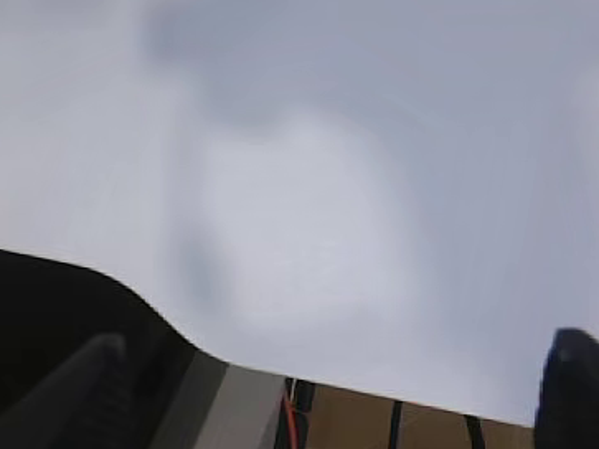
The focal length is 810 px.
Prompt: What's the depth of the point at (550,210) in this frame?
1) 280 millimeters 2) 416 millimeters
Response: 1

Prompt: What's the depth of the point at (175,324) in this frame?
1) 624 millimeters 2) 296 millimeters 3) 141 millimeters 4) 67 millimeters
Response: 2

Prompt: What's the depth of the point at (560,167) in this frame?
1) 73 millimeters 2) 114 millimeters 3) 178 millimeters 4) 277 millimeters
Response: 4

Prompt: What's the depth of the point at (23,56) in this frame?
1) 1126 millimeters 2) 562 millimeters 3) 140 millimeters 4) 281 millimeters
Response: 4

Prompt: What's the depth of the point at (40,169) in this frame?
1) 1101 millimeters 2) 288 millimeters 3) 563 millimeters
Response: 2

